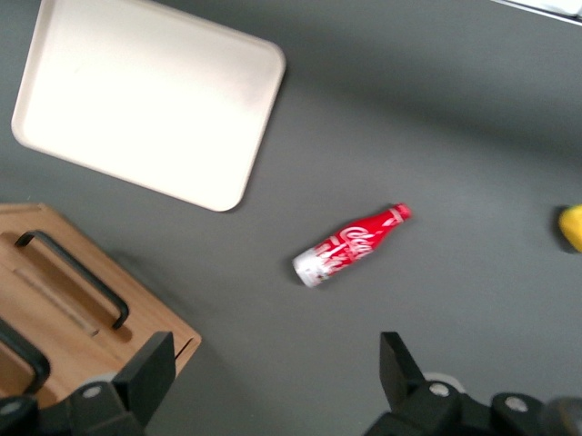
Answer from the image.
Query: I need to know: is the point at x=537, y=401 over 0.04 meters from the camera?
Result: Yep
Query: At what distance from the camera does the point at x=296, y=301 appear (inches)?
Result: I'd estimate 22.5 inches.
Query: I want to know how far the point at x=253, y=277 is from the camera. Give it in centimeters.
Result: 57.2 centimeters.
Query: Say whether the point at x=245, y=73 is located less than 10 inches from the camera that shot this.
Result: Nope
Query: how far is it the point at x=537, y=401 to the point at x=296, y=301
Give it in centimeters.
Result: I get 49.6 centimeters.
